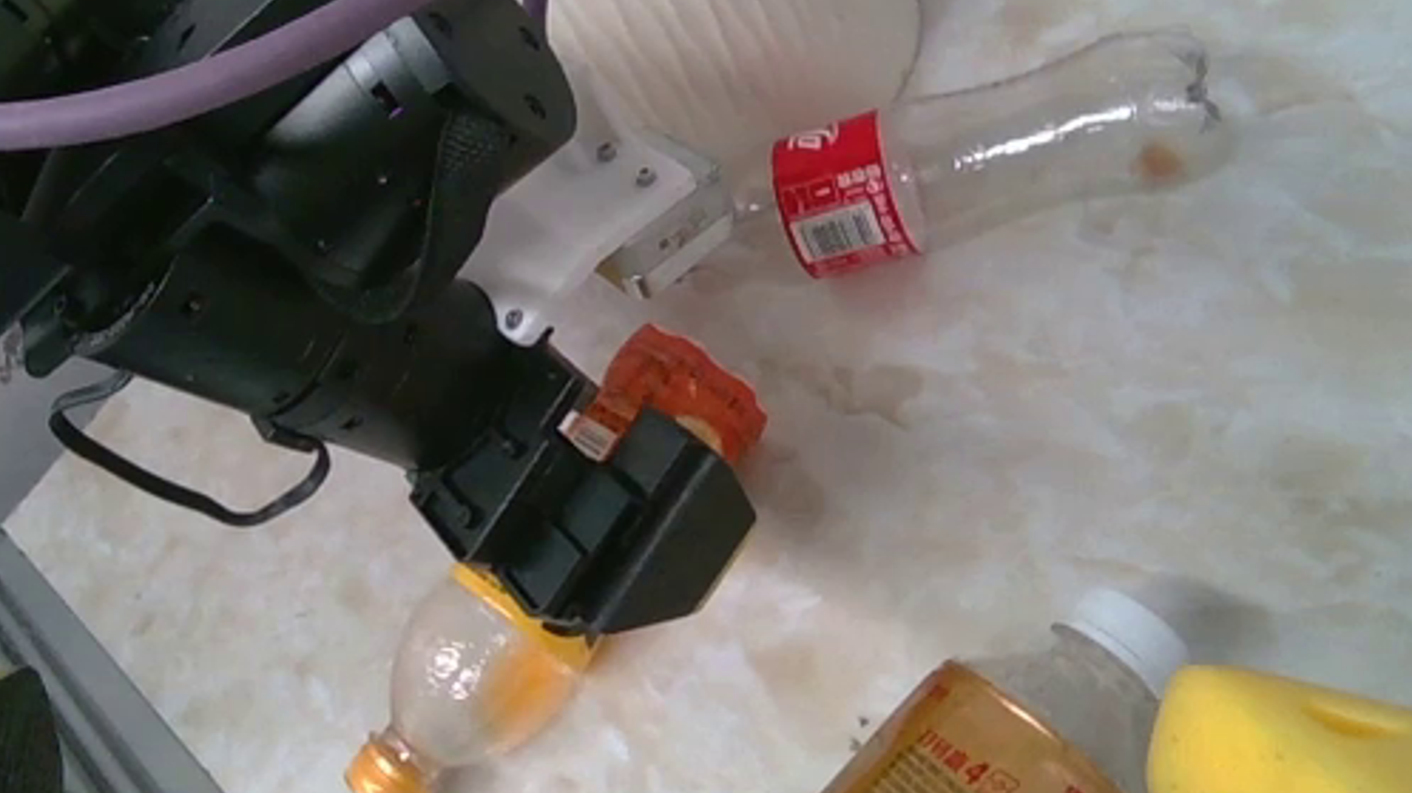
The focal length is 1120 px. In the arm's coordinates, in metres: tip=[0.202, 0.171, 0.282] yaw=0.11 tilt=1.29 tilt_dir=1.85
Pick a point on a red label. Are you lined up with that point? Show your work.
Red label: at (839, 211)
Spot straight below the gripper: below the picture
Gap right in the picture ≈ -0.011 m
Gap up in the picture ≈ 0.299 m
Picture right, in the arm's axes = (cos(yaw), sin(yaw)) = (cos(0.11), sin(0.11)) = (0.994, 0.110)
Picture up, in the arm's axes = (-sin(yaw), cos(yaw)) = (-0.110, 0.994)
Move = gap right × picture right + gap up × picture up = -0.011 × (0.994, 0.110) + 0.299 × (-0.110, 0.994) = (-0.044, 0.296) m
Goal = tip + move = (0.202, 0.171) + (-0.044, 0.296) = (0.158, 0.467) m
Length of the move = √((-0.044)² + 0.296²) = 0.299 m
Lined up (within 0.02 m)? 0.299 ≥ 0.02, so no
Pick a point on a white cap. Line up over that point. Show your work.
White cap: at (1112, 618)
Spot straight below the gripper: below the picture
Gap right in the picture ≈ 0.032 m
Gap up in the picture ≈ 0.111 m
Picture right, in the arm's axes = (cos(yaw), sin(yaw)) = (cos(0.11), sin(0.11)) = (0.994, 0.110)
Picture up, in the arm's axes = (-sin(yaw), cos(yaw)) = (-0.110, 0.994)
Move = gap right × picture right + gap up × picture up = 0.032 × (0.994, 0.110) + 0.111 × (-0.110, 0.994) = (0.020, 0.114) m
Goal = tip + move = (0.202, 0.171) + (0.020, 0.114) = (0.222, 0.285) m
Length of the move = √(0.020² + 0.114²) = 0.116 m
Lined up to begin with (within 0.02 m)? 0.116 ≥ 0.02, so no
